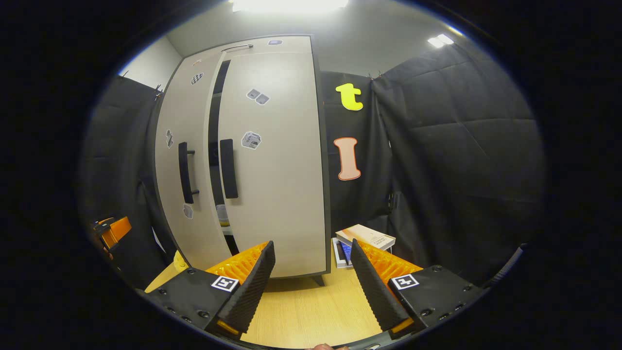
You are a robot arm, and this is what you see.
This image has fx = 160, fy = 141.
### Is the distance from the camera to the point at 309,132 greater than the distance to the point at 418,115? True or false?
false

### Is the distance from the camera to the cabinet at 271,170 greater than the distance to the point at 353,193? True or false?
false

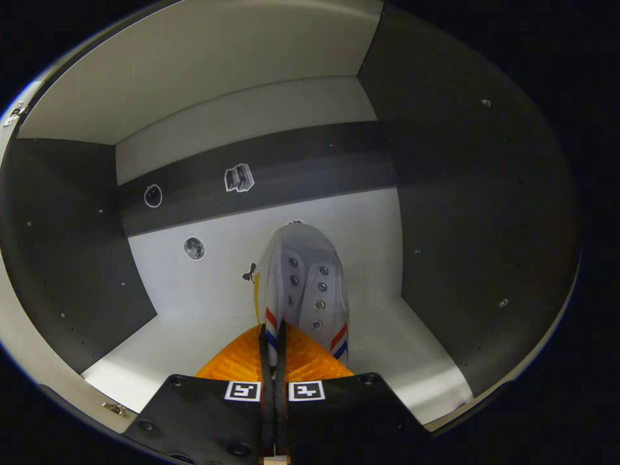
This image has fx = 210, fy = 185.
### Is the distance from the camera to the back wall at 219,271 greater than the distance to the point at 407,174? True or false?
true

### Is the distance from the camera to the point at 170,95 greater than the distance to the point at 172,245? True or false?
false

